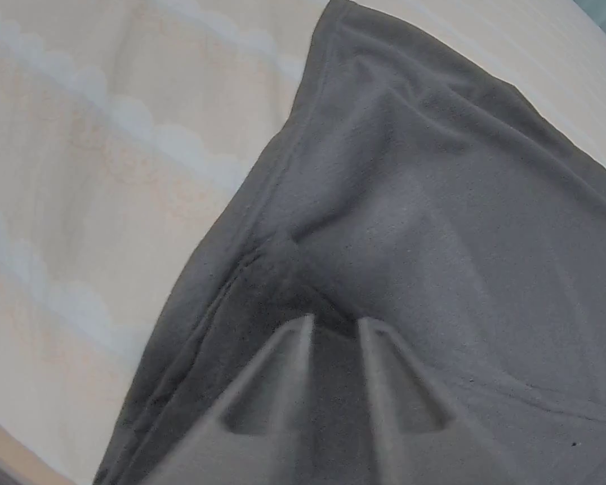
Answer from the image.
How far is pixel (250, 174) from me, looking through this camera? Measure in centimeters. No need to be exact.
About 12 cm.
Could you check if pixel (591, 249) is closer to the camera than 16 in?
Yes
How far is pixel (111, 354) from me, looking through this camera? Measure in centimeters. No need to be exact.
I'd say 10 cm.
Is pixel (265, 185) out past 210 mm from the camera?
No
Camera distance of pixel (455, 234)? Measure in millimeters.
The depth is 137 mm.
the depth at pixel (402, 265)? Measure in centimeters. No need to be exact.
The depth is 13 cm.
